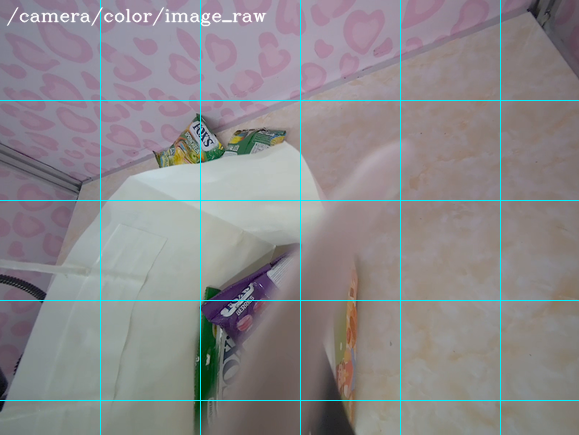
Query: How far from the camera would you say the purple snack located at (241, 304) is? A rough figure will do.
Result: ~0.26 meters
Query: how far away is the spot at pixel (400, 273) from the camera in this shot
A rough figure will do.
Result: ~0.32 meters
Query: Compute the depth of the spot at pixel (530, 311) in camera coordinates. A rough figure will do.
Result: ~0.25 meters
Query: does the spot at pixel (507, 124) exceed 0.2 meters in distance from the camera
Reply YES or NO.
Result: YES
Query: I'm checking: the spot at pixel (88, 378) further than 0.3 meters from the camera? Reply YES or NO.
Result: NO
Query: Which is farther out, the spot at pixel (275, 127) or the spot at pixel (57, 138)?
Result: the spot at pixel (57, 138)
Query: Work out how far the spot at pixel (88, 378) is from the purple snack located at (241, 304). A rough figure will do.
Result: ~0.12 meters
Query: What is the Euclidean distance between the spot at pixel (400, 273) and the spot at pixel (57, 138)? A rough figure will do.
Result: ~0.84 meters
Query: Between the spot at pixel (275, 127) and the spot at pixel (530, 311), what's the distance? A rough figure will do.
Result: ~0.49 meters
